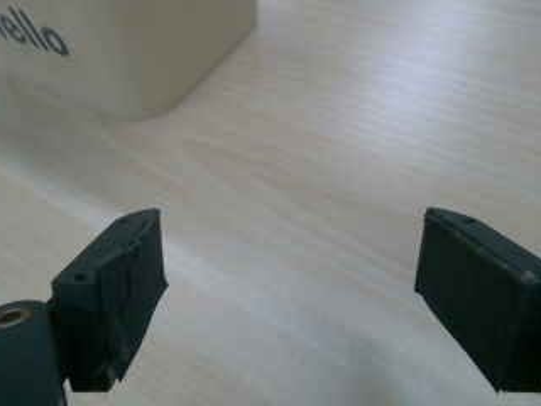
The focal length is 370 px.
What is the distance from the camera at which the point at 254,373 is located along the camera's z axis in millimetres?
130

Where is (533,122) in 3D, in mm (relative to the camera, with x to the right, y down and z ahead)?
(140, -43, 200)

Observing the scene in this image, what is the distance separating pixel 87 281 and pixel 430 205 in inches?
5.92

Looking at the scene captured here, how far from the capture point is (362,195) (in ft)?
0.572

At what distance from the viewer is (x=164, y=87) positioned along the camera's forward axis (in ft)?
0.661

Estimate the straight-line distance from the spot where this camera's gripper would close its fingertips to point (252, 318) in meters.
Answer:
0.049

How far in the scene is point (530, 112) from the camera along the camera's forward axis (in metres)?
0.205

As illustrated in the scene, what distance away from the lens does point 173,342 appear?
13.7 centimetres

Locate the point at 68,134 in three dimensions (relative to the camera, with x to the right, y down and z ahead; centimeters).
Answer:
(-11.6, -3.9, 20.6)

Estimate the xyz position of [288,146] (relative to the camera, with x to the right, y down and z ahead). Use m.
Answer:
(0.009, -0.030, 0.194)

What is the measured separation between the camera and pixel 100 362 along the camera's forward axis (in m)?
0.067

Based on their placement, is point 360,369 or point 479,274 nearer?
point 479,274

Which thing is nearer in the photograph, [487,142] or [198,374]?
[198,374]

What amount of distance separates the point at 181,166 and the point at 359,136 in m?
0.095

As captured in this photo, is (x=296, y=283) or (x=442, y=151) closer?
(x=296, y=283)

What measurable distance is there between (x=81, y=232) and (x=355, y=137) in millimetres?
144

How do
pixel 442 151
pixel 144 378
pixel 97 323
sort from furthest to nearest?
pixel 442 151, pixel 144 378, pixel 97 323

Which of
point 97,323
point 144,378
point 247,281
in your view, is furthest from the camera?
point 247,281

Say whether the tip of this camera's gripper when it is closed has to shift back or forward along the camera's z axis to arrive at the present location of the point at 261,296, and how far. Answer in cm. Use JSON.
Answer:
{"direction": "forward", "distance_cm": 3.4}

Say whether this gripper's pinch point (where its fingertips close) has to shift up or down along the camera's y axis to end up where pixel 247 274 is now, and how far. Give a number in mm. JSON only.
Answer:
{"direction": "down", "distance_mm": 23}

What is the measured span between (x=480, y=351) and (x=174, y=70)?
19.0cm

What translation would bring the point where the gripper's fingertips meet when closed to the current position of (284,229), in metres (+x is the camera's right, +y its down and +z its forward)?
(0.002, 0.005, 0.052)

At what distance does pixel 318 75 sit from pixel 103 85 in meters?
0.126

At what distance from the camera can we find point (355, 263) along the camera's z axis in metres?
0.154

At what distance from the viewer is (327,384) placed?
0.418 ft

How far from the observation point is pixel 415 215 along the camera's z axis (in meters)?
0.167

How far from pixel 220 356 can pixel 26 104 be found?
20.1cm
